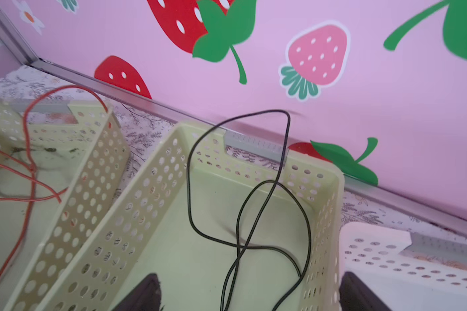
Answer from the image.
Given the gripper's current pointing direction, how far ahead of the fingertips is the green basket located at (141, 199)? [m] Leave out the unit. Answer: 0.141
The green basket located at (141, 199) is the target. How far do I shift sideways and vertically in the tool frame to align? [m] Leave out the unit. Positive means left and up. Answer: [0.117, -0.061]
